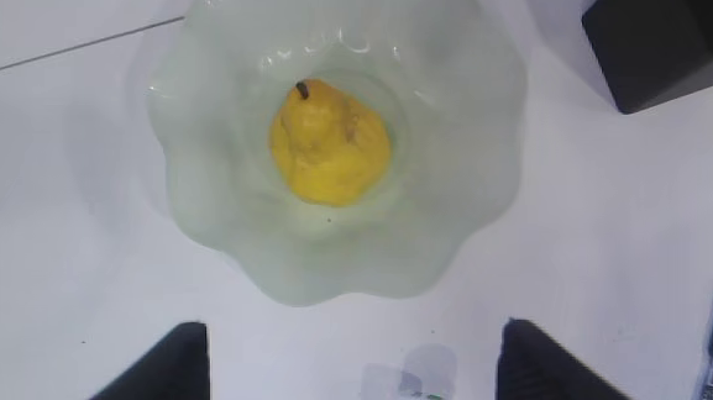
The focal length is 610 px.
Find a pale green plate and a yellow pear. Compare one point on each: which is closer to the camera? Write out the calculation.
Pale green plate: at (363, 15), depth ≈ 38.9 cm
Yellow pear: at (329, 138), depth ≈ 32.5 cm
Comparison: 32.5 < 38.9
Answer: yellow pear
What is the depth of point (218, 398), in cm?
37.8
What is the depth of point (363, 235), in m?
0.384
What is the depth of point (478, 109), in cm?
36.7
